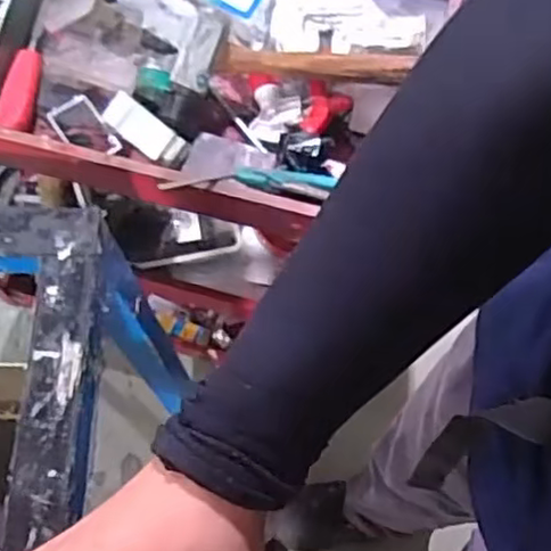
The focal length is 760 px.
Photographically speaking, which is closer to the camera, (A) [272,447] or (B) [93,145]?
(A) [272,447]

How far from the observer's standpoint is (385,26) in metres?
0.822

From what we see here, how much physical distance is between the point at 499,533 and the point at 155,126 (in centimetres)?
53.1

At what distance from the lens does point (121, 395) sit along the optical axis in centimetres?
140.2

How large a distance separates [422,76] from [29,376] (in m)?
0.403

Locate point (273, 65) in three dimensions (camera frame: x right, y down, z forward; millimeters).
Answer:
(1, -211, 806)

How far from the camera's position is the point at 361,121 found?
0.826m

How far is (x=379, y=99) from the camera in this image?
805mm

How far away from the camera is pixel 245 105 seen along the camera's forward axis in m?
0.874

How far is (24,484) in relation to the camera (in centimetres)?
54.5

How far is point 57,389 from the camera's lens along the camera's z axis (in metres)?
0.571

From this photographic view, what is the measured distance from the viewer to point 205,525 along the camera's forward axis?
9.67 inches

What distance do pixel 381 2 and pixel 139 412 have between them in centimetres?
85.7

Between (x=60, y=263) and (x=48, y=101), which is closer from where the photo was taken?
(x=60, y=263)

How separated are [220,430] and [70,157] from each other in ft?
1.923

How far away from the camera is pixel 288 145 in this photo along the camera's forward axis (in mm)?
797

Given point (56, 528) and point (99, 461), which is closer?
point (56, 528)

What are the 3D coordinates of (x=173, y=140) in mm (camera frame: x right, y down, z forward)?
(-101, -134, 805)

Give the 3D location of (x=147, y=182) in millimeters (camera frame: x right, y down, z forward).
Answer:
(-125, -90, 785)

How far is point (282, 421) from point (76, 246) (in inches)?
15.83

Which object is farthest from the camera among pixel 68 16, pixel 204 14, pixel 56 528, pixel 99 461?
pixel 99 461

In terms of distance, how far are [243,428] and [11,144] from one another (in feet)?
2.067

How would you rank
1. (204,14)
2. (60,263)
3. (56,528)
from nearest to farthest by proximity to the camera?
(56,528) → (60,263) → (204,14)
